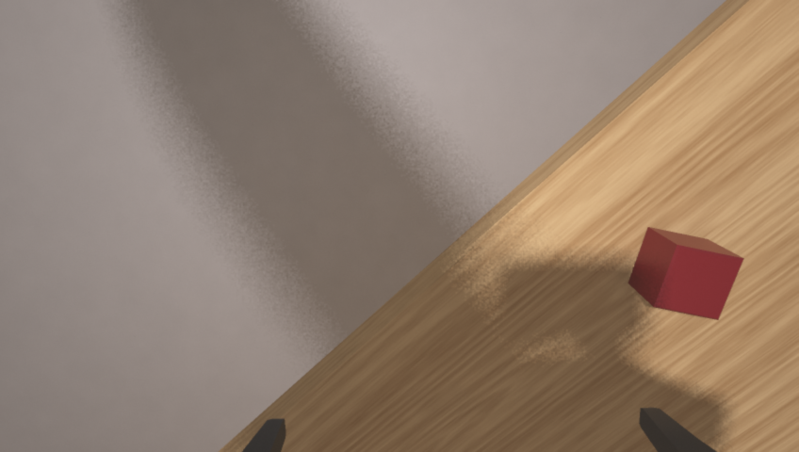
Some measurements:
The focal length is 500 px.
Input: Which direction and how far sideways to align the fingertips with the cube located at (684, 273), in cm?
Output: 12.2 cm right
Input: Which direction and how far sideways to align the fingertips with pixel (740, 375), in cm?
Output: 18.2 cm right
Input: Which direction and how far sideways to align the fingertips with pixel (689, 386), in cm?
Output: 15.4 cm right
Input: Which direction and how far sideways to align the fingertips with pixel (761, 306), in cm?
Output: 18.6 cm right
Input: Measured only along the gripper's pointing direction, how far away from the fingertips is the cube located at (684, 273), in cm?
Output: Around 13.5 cm
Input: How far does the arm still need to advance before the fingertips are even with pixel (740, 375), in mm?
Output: Around 170 mm
